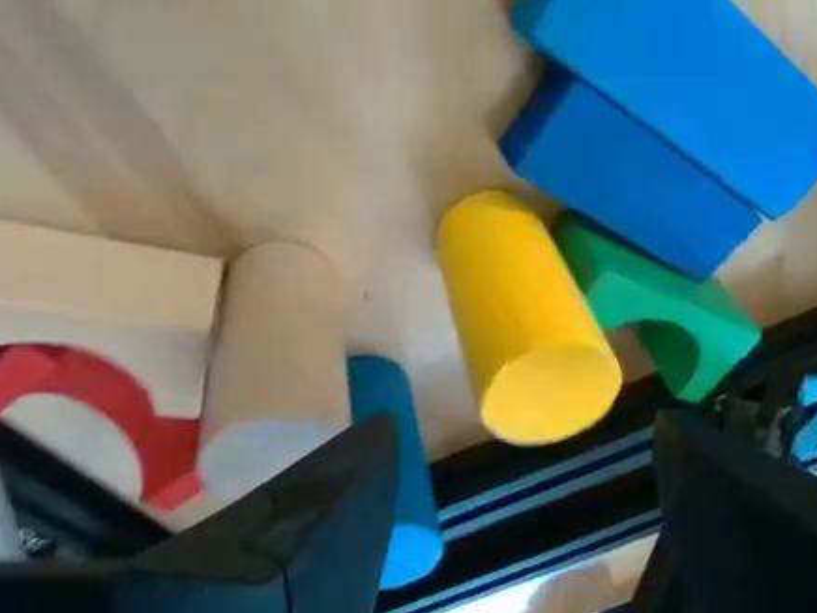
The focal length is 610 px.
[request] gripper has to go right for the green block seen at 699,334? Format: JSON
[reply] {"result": true}
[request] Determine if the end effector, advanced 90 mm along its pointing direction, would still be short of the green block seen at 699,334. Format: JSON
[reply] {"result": false}
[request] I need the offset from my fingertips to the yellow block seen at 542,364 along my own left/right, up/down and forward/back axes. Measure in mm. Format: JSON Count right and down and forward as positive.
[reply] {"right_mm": 3, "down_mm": -5, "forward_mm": 19}
